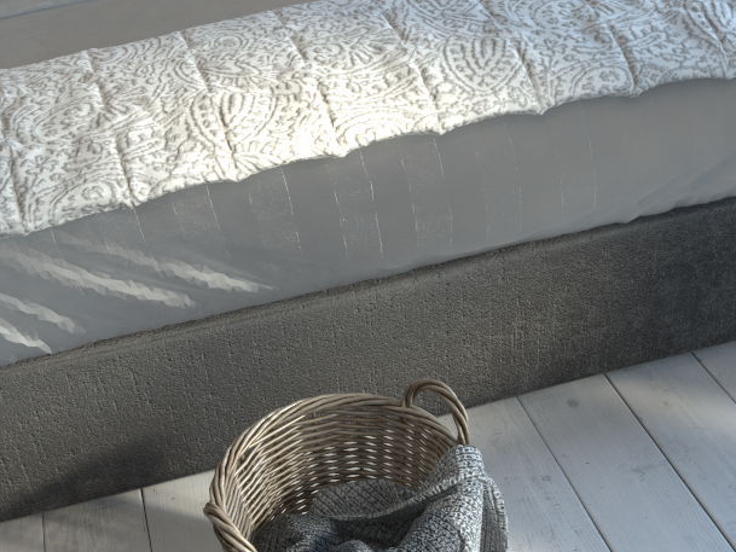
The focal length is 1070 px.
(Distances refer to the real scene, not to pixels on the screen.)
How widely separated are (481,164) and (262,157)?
300 mm

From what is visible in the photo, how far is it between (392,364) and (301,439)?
0.26 meters

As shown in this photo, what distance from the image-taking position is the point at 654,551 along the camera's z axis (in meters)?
1.54

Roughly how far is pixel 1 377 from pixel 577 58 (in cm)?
90

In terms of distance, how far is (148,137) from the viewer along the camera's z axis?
140 cm

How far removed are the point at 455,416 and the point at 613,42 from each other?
0.59 m

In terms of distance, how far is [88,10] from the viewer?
1.88 m

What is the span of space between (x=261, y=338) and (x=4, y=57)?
0.68 metres

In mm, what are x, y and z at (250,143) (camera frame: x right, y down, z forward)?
(-154, -175, 1399)

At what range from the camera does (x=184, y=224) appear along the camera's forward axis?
4.57ft

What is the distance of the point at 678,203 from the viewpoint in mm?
1647

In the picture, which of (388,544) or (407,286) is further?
(407,286)

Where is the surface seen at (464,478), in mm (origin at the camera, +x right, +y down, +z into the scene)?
(111, 235, 1256)

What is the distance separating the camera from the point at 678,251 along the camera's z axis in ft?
5.48

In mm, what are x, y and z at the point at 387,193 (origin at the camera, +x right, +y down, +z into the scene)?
(25, -110, 1443)

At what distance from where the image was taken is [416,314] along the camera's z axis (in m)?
1.58

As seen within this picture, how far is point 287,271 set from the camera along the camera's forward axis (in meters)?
1.47

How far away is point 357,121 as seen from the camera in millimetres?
1424

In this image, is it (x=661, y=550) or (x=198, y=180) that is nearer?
(x=198, y=180)

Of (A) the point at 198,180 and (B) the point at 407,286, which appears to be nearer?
(A) the point at 198,180

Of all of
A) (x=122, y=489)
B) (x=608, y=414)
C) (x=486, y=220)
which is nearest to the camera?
(x=486, y=220)

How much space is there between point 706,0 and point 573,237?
0.39 metres

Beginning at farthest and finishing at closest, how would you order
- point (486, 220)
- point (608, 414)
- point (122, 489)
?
point (608, 414) > point (122, 489) > point (486, 220)
